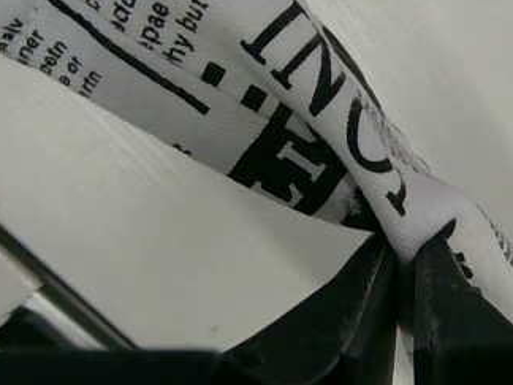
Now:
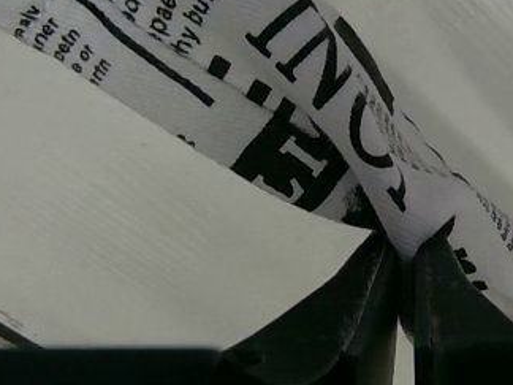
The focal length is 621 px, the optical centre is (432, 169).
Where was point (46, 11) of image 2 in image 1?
moved
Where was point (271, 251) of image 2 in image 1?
hidden
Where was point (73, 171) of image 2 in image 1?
hidden
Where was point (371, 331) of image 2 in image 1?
on the gripper
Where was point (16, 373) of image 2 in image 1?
on the gripper
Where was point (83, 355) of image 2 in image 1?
on the gripper
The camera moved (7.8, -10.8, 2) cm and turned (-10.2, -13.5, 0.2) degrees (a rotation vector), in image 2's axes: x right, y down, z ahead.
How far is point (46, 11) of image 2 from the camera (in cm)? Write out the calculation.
Match in image 1: it moved, so can't triangulate
Depth by eye ≈ 10.0 cm
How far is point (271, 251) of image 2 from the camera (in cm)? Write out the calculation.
Match in image 1: hidden, so can't triangulate
Depth by eye ≈ 31.9 cm
